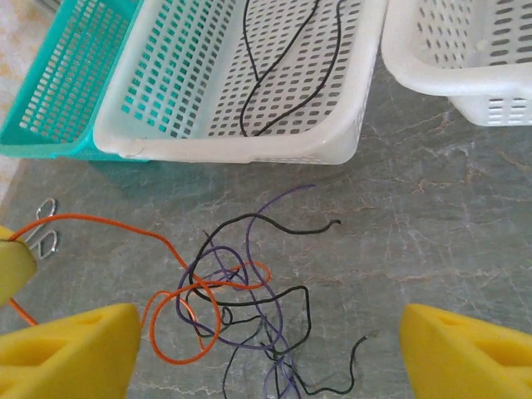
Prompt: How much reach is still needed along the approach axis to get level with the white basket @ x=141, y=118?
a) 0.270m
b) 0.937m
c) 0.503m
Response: a

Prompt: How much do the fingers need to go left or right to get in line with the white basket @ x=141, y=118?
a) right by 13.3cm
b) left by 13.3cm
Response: b

